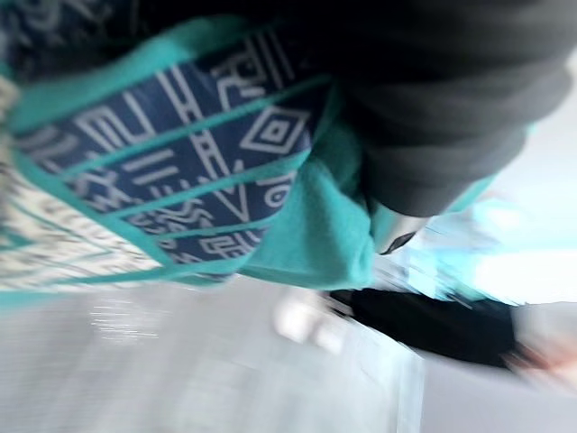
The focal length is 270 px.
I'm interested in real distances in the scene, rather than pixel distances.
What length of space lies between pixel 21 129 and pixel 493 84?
5.66 inches

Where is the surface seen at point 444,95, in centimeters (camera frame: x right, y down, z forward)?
(3.6, -3.1, 6.6)

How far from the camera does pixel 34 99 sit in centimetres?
9.0

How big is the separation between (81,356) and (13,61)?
850mm

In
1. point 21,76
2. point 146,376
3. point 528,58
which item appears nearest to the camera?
point 528,58

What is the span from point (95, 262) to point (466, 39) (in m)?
0.172

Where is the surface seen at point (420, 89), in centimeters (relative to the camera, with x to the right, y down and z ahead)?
(3.0, -3.3, 6.6)

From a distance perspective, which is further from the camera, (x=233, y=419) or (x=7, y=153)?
(x=233, y=419)

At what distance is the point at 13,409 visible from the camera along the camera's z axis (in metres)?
0.586

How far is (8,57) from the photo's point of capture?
92mm

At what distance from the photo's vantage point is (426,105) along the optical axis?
0.069 m

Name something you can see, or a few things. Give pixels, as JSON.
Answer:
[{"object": "teal cloth", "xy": [188, 153]}]

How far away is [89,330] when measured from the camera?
71.8cm

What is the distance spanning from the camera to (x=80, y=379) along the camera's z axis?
69.1cm

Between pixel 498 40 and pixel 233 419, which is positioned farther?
pixel 233 419

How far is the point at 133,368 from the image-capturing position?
77.6 cm

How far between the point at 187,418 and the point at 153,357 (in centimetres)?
22.9

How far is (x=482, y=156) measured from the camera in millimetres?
84
